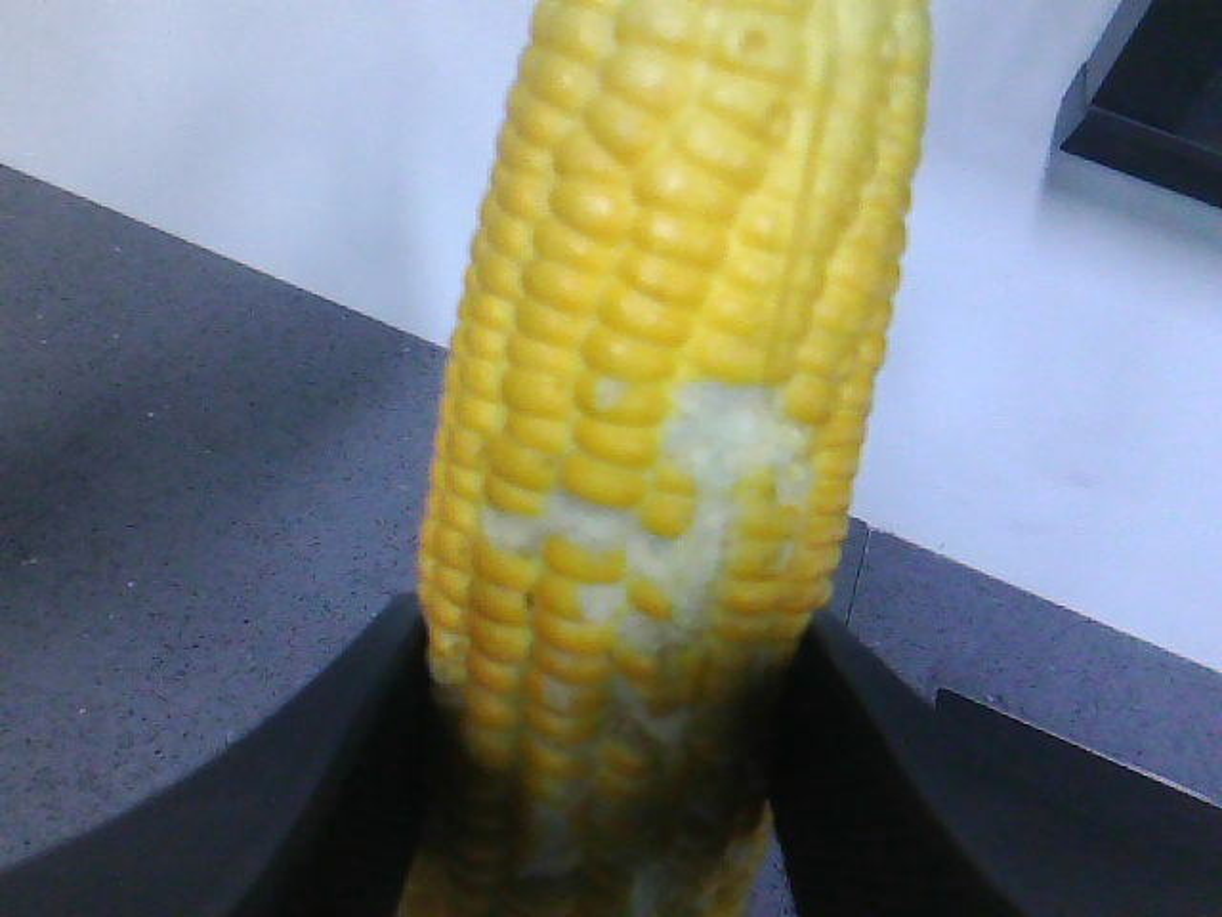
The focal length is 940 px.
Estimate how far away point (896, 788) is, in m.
0.08
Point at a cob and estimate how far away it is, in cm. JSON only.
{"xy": [684, 272], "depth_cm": 8.5}
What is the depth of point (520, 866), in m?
0.10
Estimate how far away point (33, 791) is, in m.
0.40
